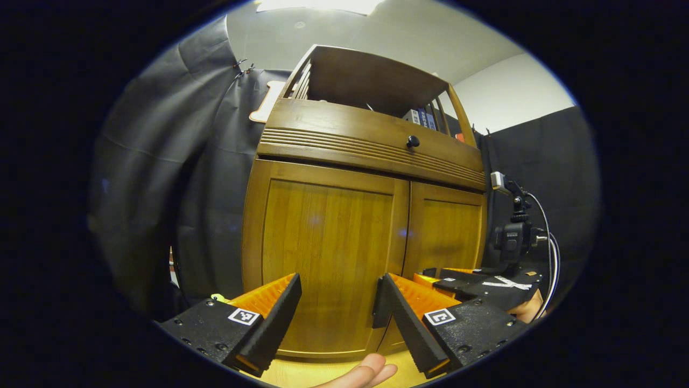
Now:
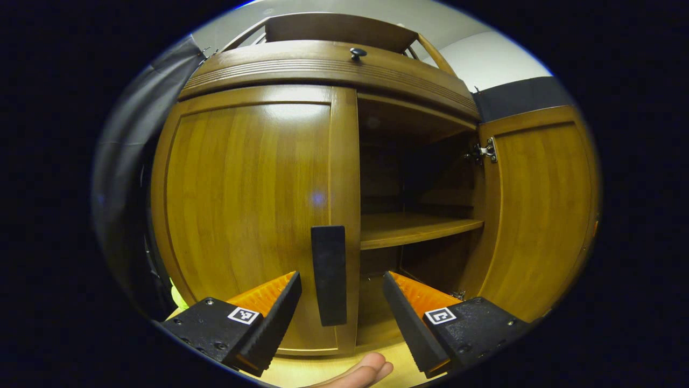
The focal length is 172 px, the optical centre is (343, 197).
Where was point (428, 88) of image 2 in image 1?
[454, 171]
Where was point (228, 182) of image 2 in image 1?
[325, 247]
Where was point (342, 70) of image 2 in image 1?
[401, 161]
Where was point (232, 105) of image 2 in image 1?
[324, 185]
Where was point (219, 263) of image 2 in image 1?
[307, 296]
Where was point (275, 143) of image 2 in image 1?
[359, 223]
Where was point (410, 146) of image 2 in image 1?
hidden
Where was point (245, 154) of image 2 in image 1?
[339, 229]
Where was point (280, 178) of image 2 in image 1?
[361, 246]
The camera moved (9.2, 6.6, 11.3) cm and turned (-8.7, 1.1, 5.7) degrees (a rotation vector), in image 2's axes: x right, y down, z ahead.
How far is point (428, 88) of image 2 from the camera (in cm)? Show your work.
Match in image 1: (454, 171)
Lens distortion: too large to triangulate
Depth by eye ≈ 20.6 cm
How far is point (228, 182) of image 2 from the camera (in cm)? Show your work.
Match in image 1: (325, 247)
Lens distortion: too large to triangulate
Depth by eye ≈ 14.7 cm
